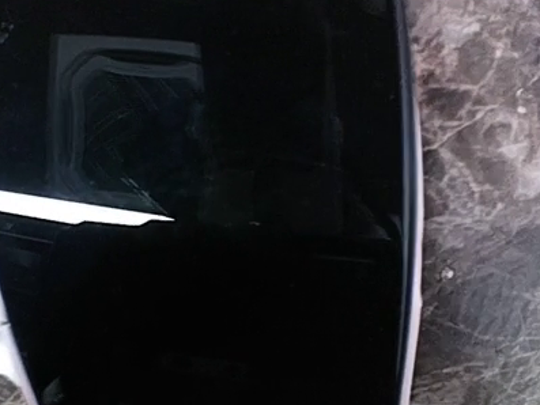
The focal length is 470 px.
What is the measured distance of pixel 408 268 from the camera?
84 millimetres

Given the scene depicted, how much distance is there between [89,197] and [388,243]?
0.055m

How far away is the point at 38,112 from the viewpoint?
0.255ft

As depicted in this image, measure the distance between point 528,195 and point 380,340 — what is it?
0.140 ft

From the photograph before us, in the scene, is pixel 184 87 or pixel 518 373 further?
pixel 518 373

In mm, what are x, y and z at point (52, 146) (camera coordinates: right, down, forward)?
(-40, -11, 79)

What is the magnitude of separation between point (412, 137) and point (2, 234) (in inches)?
3.22

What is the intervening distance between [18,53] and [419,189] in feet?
0.258

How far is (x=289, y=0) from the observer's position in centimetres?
7.2

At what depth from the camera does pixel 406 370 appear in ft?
0.295

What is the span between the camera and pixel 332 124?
7.6cm

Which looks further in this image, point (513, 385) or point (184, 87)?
point (513, 385)

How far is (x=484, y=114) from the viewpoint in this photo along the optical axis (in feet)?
0.274

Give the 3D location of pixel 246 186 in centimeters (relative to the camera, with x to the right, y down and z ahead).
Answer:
(-0.4, -0.3, 7.9)

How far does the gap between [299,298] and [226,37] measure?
0.157 feet

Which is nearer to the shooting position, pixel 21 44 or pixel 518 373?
pixel 21 44

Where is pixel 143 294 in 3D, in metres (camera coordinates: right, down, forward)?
(-0.024, 0.017, 0.085)

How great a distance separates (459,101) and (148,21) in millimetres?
58

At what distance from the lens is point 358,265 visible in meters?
0.083

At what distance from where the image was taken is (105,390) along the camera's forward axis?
0.091 meters

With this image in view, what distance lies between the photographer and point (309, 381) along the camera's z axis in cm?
8.8
